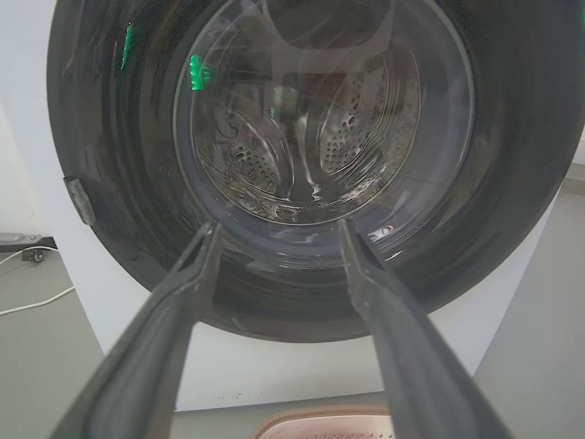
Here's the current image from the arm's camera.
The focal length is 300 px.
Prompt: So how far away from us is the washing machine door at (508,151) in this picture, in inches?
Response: About 11.7 in.

